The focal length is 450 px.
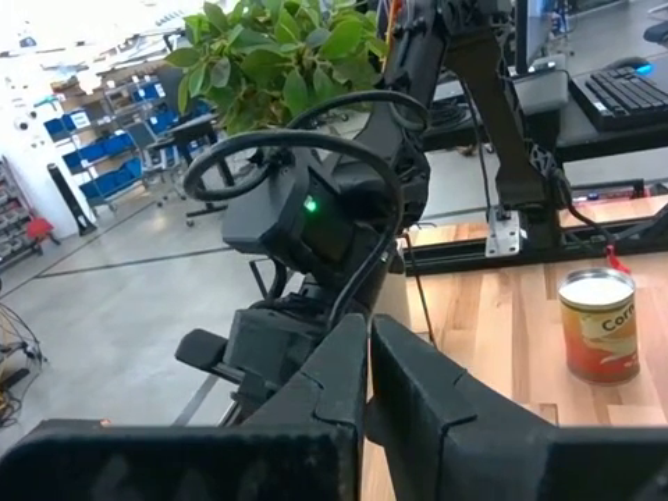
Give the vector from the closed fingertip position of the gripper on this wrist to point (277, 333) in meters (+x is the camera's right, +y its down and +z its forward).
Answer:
(-0.042, 0.029, 0.155)

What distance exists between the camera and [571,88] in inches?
50.00

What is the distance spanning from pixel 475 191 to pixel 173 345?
2285mm

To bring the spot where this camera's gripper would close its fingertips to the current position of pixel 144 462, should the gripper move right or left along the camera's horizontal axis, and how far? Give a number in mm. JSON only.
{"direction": "left", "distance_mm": 23}

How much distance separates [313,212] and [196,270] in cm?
361.9

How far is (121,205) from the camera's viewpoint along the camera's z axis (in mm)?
6347

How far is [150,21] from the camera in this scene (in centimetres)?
552.2

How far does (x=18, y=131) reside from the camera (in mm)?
5099

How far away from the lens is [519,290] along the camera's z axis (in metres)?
0.655

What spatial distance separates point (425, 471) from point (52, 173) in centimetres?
633.5

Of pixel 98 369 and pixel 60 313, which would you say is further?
pixel 60 313

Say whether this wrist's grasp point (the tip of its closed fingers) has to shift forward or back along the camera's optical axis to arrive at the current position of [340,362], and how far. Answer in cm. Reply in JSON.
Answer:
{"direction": "back", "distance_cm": 3.1}

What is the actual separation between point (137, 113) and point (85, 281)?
262.6 cm

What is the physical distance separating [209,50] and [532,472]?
46.8cm

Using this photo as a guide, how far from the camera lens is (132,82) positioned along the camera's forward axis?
5.706 metres

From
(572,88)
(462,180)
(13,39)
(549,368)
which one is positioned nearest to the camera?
(549,368)

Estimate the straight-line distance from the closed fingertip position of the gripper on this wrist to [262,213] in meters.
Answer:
0.183

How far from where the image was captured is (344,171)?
1.056 ft

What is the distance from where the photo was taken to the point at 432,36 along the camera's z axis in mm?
413

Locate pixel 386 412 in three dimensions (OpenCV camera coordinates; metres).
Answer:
(0.010, 0.031, 0.087)

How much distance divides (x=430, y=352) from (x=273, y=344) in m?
0.195

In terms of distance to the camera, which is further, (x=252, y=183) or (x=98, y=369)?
(x=98, y=369)

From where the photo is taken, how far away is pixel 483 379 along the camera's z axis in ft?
1.705

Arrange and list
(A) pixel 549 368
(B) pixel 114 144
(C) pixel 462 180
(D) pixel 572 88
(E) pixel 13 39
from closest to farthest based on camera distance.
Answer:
(A) pixel 549 368 → (D) pixel 572 88 → (C) pixel 462 180 → (E) pixel 13 39 → (B) pixel 114 144

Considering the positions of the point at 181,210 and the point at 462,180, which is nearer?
the point at 462,180

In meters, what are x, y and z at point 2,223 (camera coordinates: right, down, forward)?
(-3.817, -0.312, 5.067)

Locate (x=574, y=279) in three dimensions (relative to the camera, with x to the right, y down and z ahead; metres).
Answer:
(0.254, 0.030, 0.478)
